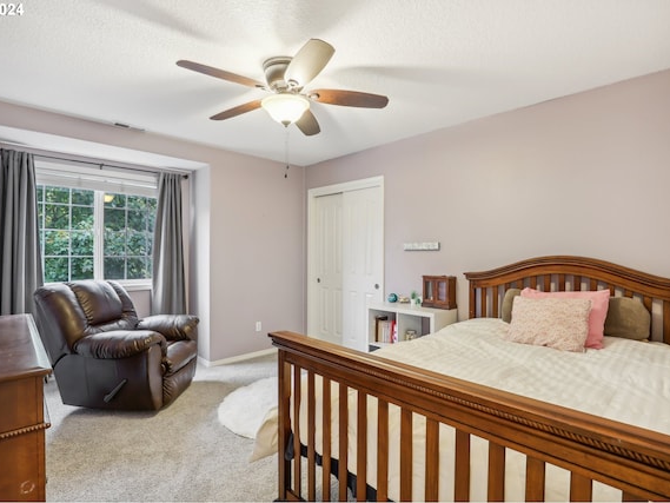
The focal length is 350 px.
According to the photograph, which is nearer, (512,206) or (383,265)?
(512,206)

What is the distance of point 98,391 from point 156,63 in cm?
231

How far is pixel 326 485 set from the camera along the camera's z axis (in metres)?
1.31

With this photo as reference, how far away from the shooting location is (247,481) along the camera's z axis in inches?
75.9

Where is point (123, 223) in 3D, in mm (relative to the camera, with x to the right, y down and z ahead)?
(-2378, -317, 4001)

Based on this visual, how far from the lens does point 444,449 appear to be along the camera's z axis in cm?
107

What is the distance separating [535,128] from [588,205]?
2.39 ft

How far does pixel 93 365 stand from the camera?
2585 mm

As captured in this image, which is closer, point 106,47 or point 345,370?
point 345,370

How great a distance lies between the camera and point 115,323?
3075 mm

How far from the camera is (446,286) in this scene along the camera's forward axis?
3.11 m

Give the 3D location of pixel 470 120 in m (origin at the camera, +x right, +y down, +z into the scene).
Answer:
(1.22, -1.17, 3.07)

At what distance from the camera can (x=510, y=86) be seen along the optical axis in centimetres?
238

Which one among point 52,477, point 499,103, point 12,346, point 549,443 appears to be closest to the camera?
point 549,443

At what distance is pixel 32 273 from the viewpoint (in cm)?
324

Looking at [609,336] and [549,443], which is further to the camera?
[609,336]

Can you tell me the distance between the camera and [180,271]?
4030 mm

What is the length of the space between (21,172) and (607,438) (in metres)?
4.32

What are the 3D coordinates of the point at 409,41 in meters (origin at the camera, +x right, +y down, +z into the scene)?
(0.41, -1.14, 1.87)

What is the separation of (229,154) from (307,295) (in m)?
2.04

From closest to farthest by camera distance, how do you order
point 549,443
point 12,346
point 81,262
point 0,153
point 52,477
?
point 549,443 < point 12,346 < point 52,477 < point 0,153 < point 81,262

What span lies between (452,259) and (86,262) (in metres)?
3.77

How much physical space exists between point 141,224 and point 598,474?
4491mm
